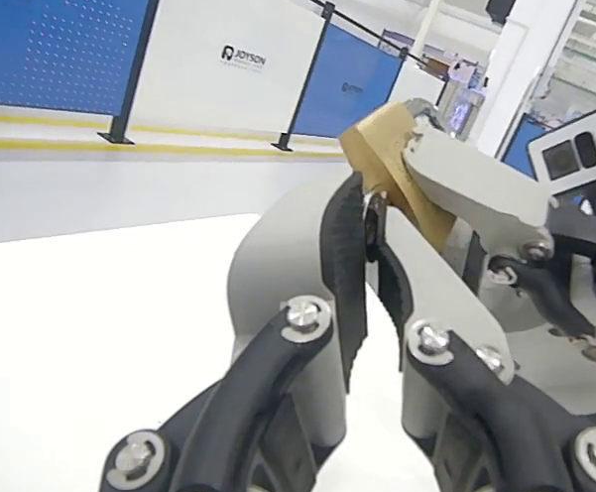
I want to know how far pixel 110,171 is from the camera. 2.26 m
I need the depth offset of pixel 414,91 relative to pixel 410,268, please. 4.77 m
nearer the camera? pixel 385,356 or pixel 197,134 Pixel 385,356
